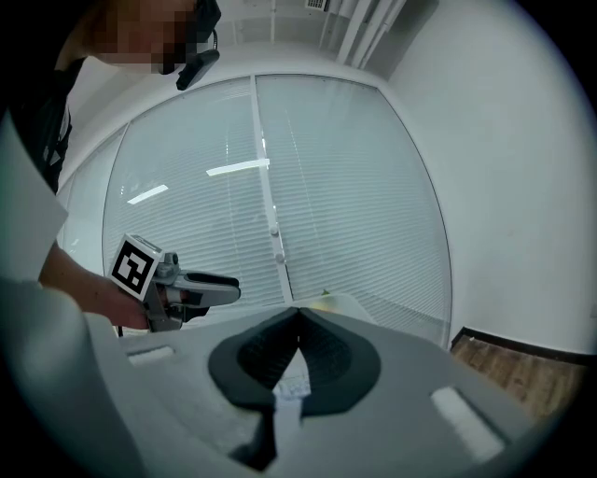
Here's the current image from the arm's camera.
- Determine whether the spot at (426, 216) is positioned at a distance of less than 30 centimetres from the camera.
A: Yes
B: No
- B
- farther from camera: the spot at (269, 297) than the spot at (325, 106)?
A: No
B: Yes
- A
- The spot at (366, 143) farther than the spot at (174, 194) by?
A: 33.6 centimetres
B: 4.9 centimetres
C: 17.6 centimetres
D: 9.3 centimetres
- C
